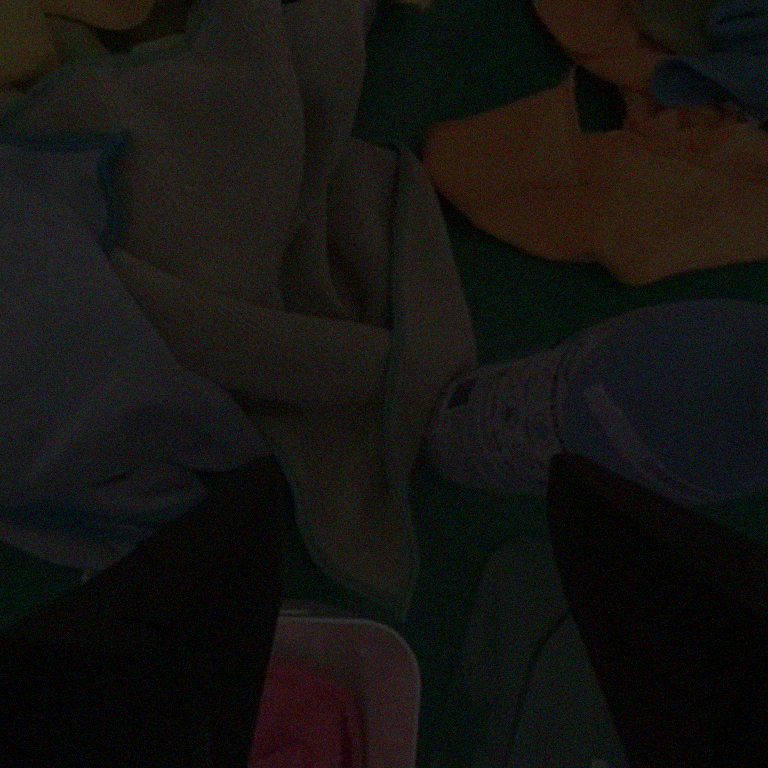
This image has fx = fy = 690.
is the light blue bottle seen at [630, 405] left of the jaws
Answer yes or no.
No.

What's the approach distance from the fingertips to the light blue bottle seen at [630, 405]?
7.5cm.

